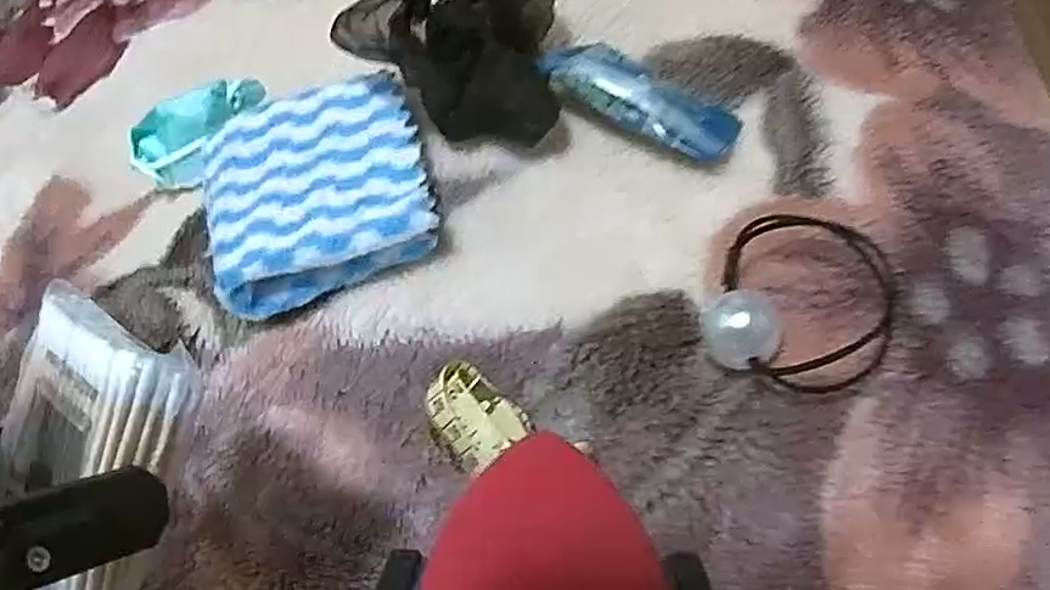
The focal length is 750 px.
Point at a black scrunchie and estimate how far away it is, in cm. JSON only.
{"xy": [459, 27], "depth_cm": 25.6}
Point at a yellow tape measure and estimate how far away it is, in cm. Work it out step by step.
Position in the image: (472, 416)
Endpoints: (439, 447), (497, 389)
Size in the image = sqrt((497 - 439)^2 + (447 - 389)^2) = 82 px
True size ≈ 2.5 cm
Depth = focal length * true size / size in the image = 750 * 2.5 / 82 = 22.9 cm
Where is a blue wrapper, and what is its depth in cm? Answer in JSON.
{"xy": [644, 100], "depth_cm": 25.5}
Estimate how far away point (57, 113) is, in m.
0.46
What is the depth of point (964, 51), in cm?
25.9
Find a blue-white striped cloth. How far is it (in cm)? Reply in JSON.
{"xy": [314, 195], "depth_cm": 26.2}
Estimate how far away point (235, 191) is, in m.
0.27
